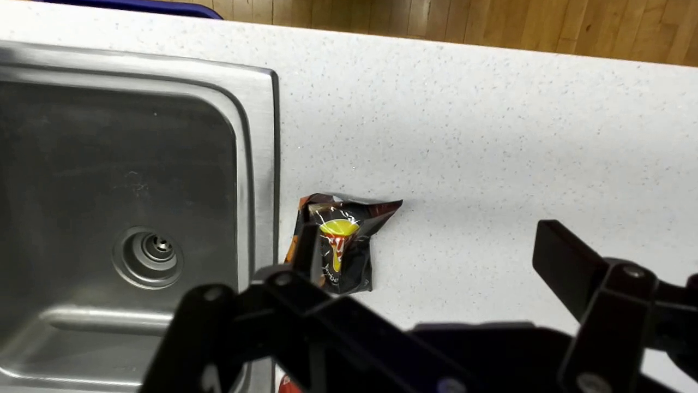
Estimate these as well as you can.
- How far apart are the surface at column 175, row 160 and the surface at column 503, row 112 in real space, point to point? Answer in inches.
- It's about 17.4 inches.
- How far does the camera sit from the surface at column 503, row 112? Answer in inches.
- Roughly 17.5 inches.
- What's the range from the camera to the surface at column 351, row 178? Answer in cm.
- The surface at column 351, row 178 sits about 47.0 centimetres away.
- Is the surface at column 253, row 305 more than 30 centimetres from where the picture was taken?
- No.
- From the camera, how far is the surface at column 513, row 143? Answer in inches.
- The surface at column 513, row 143 sits about 18.0 inches away.
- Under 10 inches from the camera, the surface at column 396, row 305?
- No.
